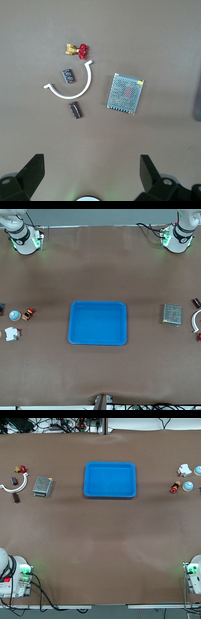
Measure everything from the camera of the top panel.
The capacitor seen at (75, 110) lies roughly 44.3cm from the fingertips.
